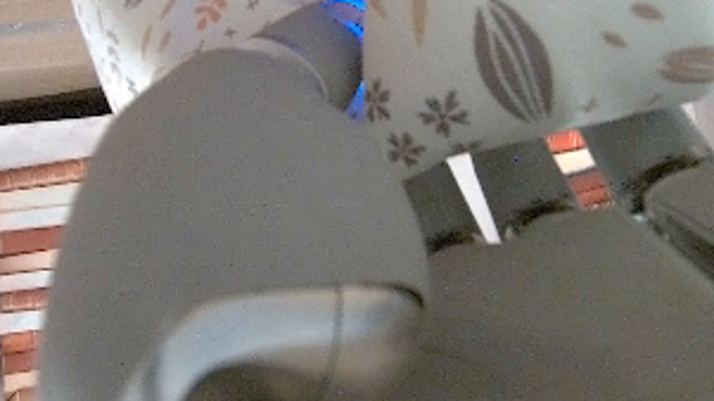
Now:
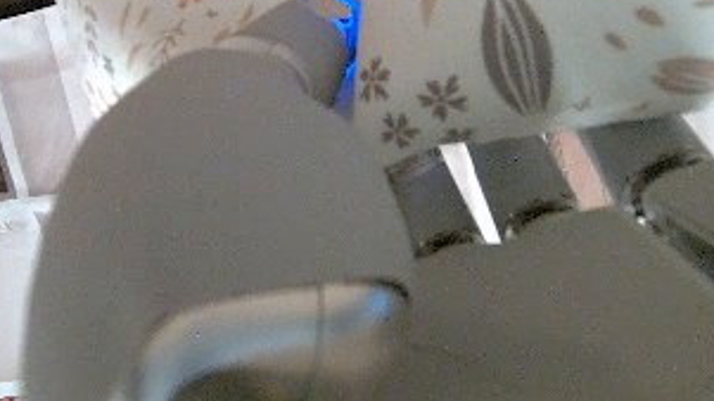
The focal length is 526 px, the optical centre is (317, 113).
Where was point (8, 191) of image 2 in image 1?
out of view
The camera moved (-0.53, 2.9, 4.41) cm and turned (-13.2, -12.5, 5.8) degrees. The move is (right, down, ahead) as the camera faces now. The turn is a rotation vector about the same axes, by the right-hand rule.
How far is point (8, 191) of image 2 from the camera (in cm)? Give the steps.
Match in image 1: out of view, so can't triangulate
Depth by eye ≈ 59.3 cm
